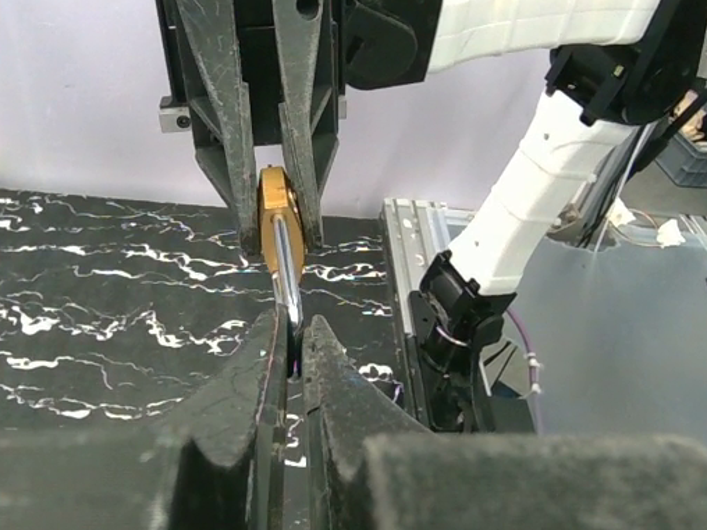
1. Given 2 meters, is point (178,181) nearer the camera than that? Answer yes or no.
Yes.
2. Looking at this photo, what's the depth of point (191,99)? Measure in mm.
211
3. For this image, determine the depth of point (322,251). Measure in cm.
81.8
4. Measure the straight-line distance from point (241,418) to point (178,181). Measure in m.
0.817
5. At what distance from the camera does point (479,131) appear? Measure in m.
0.848
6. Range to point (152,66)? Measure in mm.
731
